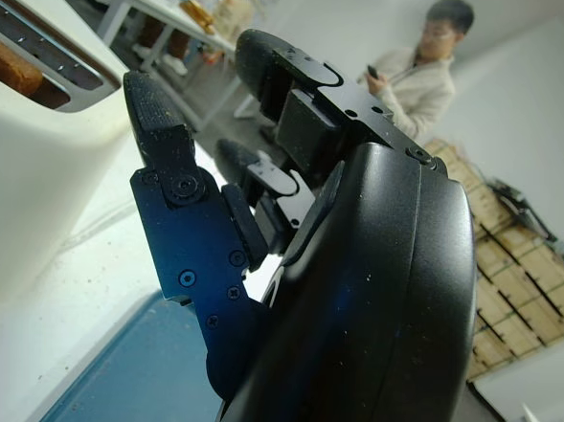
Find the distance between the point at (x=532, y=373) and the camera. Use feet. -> about 8.6 ft
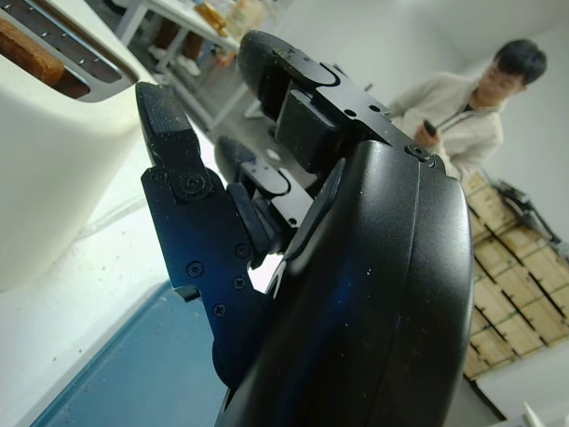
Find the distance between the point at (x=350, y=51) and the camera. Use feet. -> about 9.8 ft
